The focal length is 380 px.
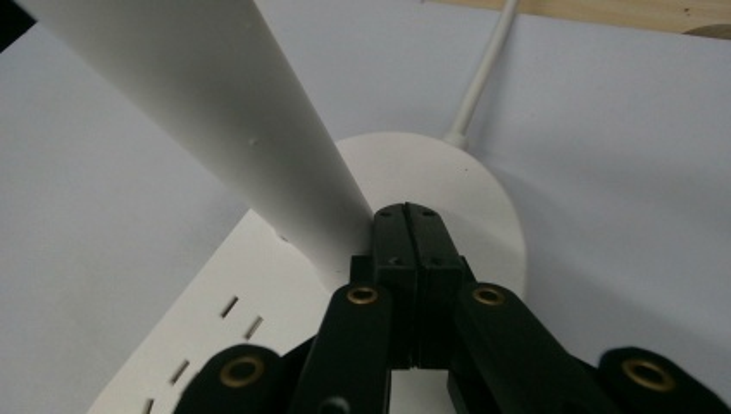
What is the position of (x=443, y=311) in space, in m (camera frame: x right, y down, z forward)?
(0.015, 0.020, 0.072)

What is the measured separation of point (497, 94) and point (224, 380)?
164mm

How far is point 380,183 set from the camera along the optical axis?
13.1cm

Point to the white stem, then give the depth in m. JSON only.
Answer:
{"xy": [216, 121], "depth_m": 0.054}

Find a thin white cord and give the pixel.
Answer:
[483, 78]

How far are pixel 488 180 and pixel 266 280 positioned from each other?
3.16 inches

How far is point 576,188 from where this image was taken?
0.141m

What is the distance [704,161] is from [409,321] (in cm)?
13.2

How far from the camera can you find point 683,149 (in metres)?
0.136

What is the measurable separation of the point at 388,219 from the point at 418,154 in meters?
0.051

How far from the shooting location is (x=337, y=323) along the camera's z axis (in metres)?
0.061

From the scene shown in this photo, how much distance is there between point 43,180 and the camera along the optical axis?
0.251 metres

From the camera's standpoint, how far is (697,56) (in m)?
0.152

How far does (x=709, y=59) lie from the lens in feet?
0.491

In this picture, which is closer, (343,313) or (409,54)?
(343,313)

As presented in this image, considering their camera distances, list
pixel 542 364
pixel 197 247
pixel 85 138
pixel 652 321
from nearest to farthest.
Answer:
pixel 542 364 < pixel 652 321 < pixel 197 247 < pixel 85 138

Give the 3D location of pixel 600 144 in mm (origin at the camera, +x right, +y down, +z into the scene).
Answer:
(93, -25, 146)

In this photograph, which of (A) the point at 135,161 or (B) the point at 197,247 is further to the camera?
(A) the point at 135,161

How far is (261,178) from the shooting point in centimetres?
6.7
